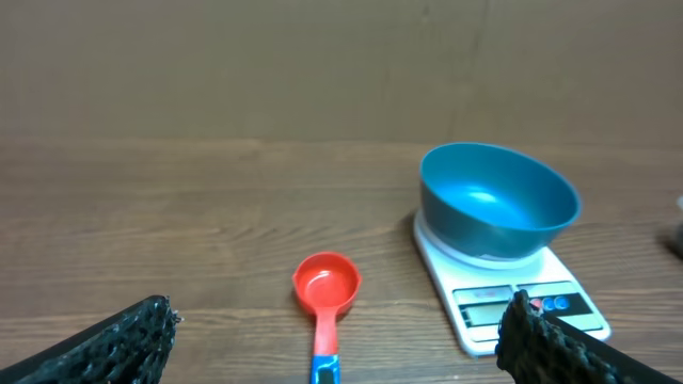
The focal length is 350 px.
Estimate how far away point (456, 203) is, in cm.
44.3
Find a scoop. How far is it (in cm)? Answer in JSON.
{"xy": [326, 277], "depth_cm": 36.4}
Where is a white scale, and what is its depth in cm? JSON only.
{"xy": [477, 282], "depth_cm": 36.1}
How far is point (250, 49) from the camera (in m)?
0.552
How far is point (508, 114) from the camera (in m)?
0.662
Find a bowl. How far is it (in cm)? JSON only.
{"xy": [502, 203], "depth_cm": 44.4}
